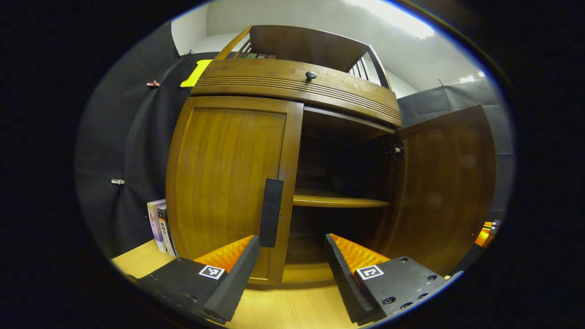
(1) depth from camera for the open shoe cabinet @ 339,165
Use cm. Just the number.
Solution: 67.1
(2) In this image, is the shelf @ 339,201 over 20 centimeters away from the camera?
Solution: yes
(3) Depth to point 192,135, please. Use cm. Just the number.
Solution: 26.0
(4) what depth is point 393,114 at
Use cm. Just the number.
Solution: 32.6
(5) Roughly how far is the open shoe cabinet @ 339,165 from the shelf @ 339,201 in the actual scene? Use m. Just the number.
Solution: 0.363
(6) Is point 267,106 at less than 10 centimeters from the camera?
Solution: no
